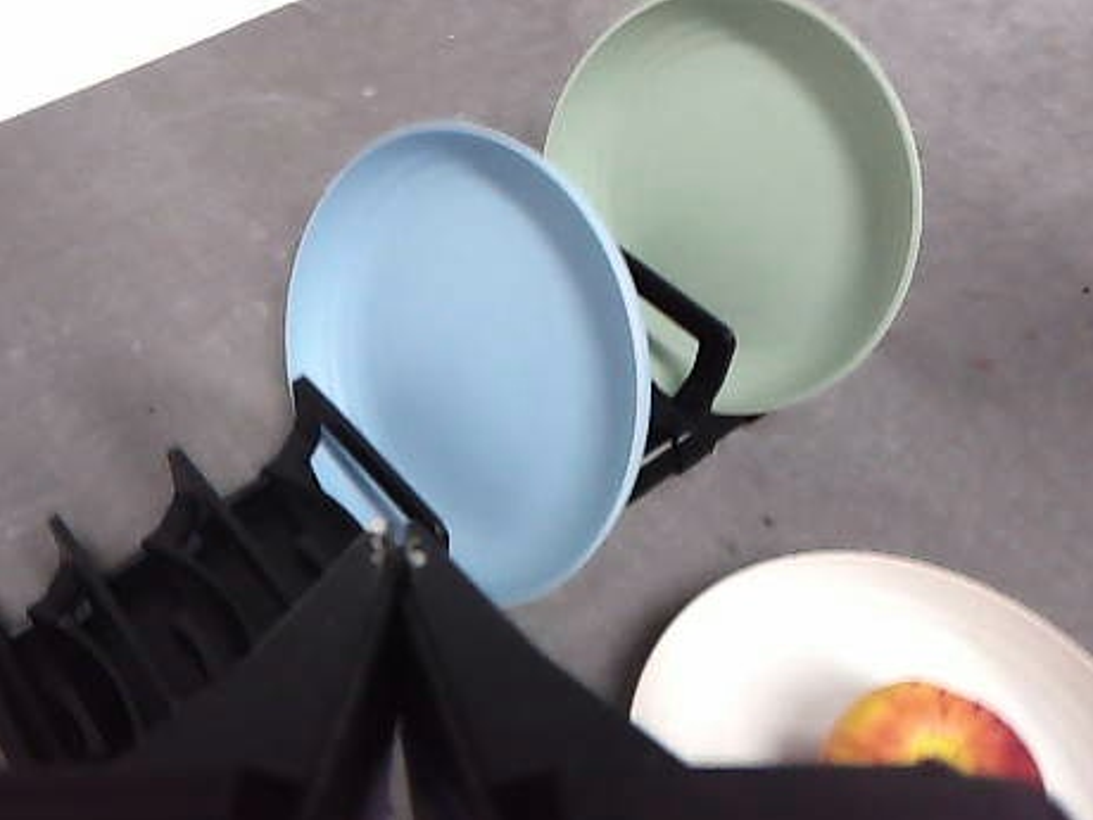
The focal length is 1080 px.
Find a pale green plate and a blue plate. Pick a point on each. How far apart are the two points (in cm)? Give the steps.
Pale green plate: at (735, 131), depth ≈ 51.4 cm
Blue plate: at (464, 317), depth ≈ 46.8 cm
Difference in the image plane ≈ 15.9 cm
Depth difference = 51.4 - 46.8 = 4.6 cm
Distance = sqrt(difference in the image plane^2 + depth difference^2) = sqrt(15.9^2 + 4.6^2) = 16.6 cm
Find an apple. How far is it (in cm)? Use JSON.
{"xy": [908, 721], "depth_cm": 37.8}
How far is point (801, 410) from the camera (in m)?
0.557
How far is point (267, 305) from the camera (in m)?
0.624
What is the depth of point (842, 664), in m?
0.455
